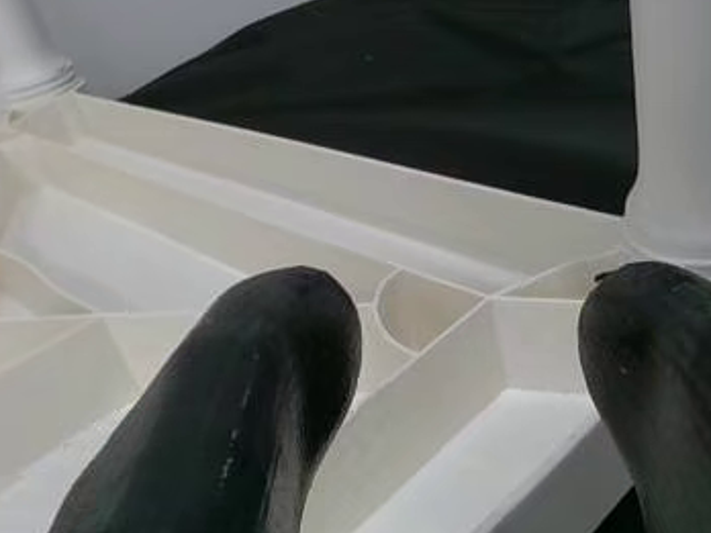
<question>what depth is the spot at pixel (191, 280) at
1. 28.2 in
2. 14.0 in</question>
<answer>2</answer>
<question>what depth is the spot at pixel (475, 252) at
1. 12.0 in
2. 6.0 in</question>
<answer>1</answer>
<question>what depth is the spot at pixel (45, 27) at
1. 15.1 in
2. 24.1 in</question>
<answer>2</answer>
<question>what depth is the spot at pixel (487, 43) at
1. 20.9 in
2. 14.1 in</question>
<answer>1</answer>
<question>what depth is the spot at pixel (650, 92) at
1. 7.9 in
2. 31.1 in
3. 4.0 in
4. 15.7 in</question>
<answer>1</answer>
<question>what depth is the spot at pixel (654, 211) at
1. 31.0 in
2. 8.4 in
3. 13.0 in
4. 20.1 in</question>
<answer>2</answer>
